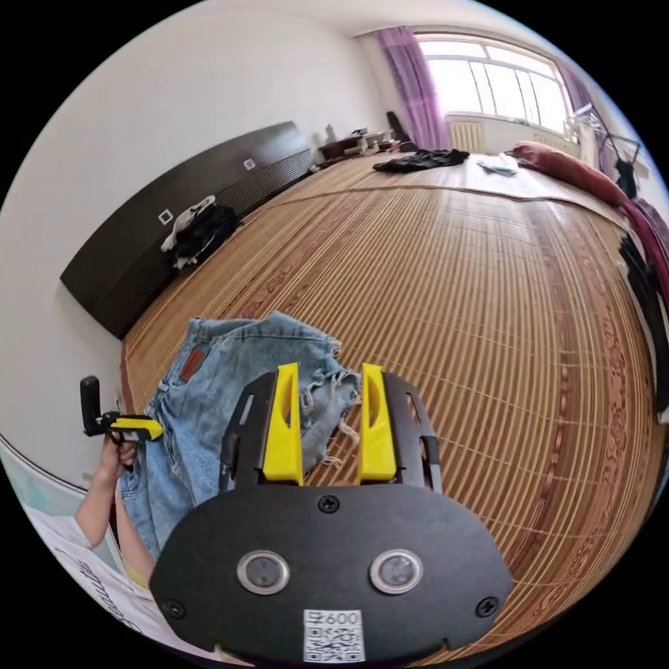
distance camera the surface at (393,359)
I need it in cm.
Answer:
Around 26.7 cm.
Give me the range from the camera to the surface at (476,240). I need it in cm.
Answer:
Around 34.8 cm.
Can you tell how far the surface at (237,170) is from the camera (cm)?
Answer:
Around 121.3 cm.
